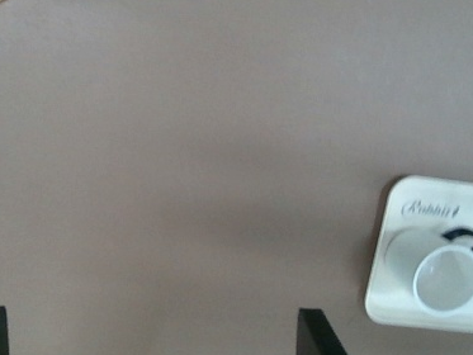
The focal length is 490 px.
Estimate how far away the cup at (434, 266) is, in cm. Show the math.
True span ≈ 11.1 cm
Opposite edges: (434, 230), (436, 314)
Apparent span = √((436 − 434)² + (314 − 230)²) = 84 px
Depth = focal length × true span / apparent span = 490 × 11.1 / 84 = 64.8 cm
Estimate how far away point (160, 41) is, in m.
0.63
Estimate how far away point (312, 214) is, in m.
0.69
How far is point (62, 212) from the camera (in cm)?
65.7
